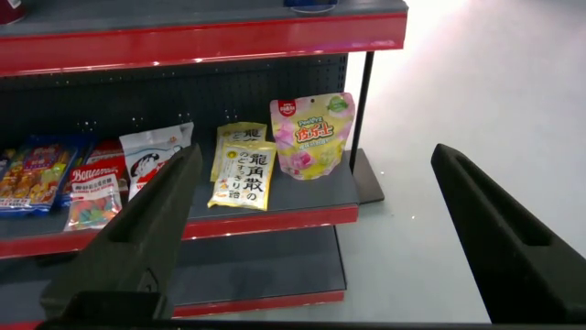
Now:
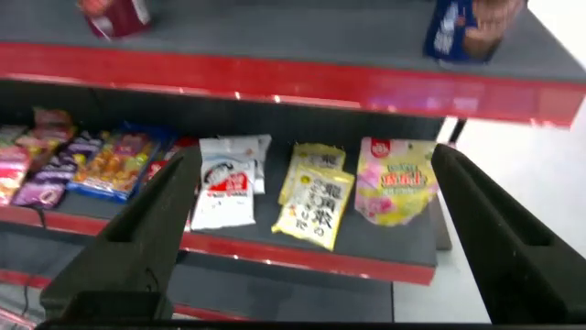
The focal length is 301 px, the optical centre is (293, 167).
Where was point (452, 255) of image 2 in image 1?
[386, 203]
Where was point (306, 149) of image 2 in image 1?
[229, 129]
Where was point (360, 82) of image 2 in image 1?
[233, 34]
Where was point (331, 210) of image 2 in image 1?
[260, 176]
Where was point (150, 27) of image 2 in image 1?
[25, 15]
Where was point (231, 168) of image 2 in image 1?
[157, 157]
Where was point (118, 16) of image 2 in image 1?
out of view
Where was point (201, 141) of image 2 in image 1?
[122, 139]
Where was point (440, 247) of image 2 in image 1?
[376, 198]
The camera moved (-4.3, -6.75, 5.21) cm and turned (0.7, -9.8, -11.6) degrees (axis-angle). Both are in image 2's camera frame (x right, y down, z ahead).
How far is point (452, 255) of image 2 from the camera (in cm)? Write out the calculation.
Match in image 1: (386, 203)
Lens distortion: small
Without the rotation = (386, 203) rotated by (-0.7, 9.8, 11.6) degrees = (436, 234)
Parallax in y = 234 - 255 = -21 px
Pixels from centre = 234 - 167 = 67 px
Depth = (focal length × move down - pixels from centre × move ahead) / parallax = (301 × (-6.75) - 67 × 5.21) / (-21) = (-2031.75 - 349.07) / (-21) = -2380.82 / (-21) = 113.4 cm
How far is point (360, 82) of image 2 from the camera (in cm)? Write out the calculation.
Match in image 1: (233, 34)
Lens distortion: small
Without the rotation = (233, 34) rotated by (-0.7, 9.8, 11.6) degrees = (312, 36)
Parallax in x = 312 - 360 = -48 px
Pixels from centre = 312 - 293 = 19 px
Depth = (focal length × move right - pixels from centre × move ahead) / parallax = (301 × (-4.3) - 19 × 5.21) / (-48) = (-1294.3 - 98.99) / (-48) = -1393.29 / (-48) = 29.0 cm
